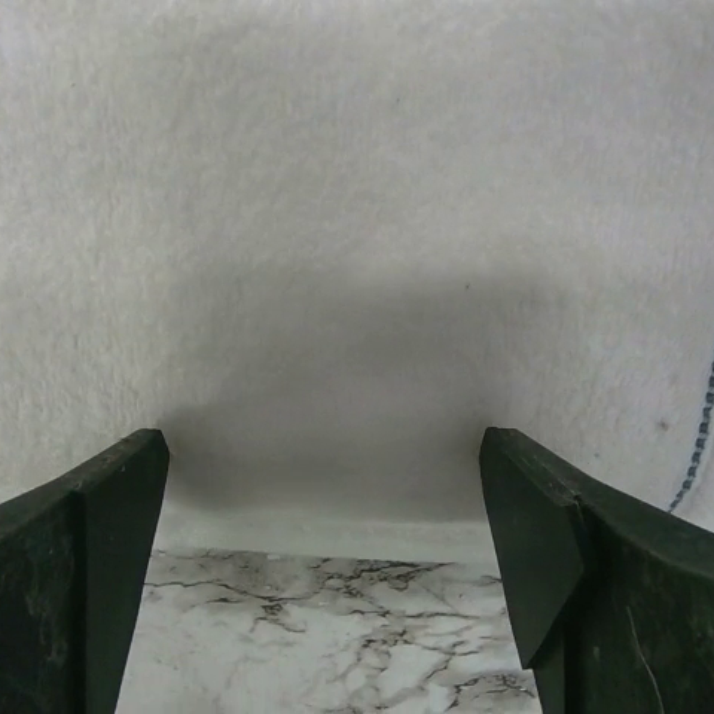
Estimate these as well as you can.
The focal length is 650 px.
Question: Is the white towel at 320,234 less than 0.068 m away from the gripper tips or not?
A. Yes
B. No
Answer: A

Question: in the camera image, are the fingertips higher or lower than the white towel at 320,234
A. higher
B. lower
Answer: B

